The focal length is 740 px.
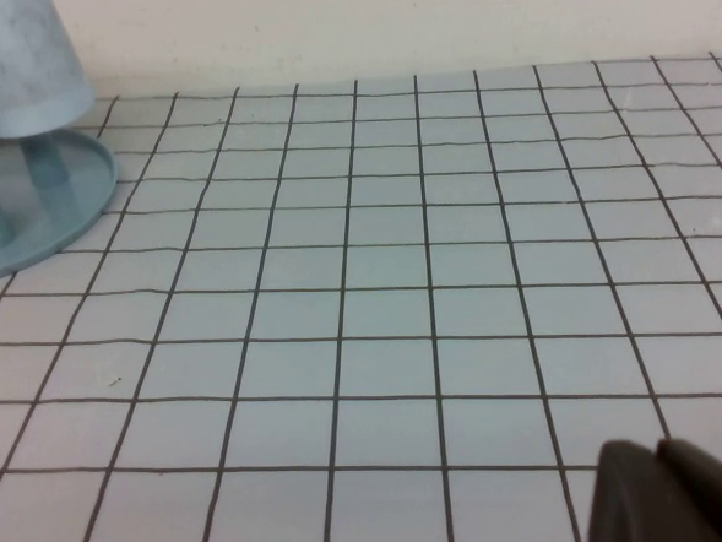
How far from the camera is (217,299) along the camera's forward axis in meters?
0.38

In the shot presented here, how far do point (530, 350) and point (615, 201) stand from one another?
0.14m

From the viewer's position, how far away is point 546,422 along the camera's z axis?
1.036 feet

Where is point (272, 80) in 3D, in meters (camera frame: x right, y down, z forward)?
(-0.066, -0.142, 0.555)

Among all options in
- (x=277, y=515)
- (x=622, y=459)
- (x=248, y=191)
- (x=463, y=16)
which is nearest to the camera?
(x=622, y=459)

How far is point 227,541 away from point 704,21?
0.50 meters

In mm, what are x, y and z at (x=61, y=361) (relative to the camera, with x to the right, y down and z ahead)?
(-142, 43, 349)

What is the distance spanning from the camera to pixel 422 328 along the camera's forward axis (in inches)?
14.23

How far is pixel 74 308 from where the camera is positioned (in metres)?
0.38

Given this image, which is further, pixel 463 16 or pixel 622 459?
pixel 463 16

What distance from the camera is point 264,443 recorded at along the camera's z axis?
0.31 metres

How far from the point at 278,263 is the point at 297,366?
0.255 ft

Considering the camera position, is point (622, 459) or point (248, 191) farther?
point (248, 191)

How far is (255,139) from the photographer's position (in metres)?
0.50

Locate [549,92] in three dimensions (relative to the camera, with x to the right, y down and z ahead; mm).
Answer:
(135, -128, 539)

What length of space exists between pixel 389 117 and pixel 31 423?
1.019 ft

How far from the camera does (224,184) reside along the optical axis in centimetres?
46.1

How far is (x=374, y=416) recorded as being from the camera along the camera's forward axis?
320mm

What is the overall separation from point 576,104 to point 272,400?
0.32 m

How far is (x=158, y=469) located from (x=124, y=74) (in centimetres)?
34.0

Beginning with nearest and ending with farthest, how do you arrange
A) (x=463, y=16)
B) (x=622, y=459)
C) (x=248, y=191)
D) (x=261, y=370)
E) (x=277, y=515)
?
(x=622, y=459)
(x=277, y=515)
(x=261, y=370)
(x=248, y=191)
(x=463, y=16)

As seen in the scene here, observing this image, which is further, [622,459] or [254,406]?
[254,406]

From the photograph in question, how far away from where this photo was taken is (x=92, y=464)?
0.30 meters
